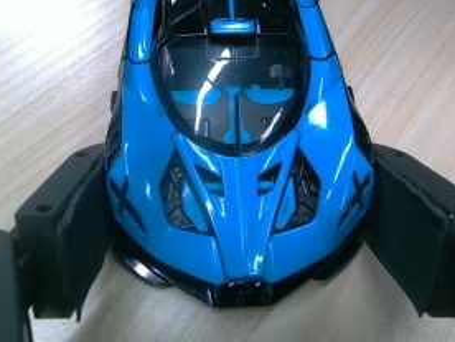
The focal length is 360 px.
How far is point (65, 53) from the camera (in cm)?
13.8
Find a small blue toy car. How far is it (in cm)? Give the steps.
Location: (238, 161)
Edge pixels: (111, 125), (363, 125)
Size in the image = 363 - 111 = 252 px
Physical size ≈ 6.0 cm
Distance = focal length * physical size / size in the image = 360 * 6.0 / 252 = 8.6 cm
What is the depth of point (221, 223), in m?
0.07
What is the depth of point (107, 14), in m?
0.15
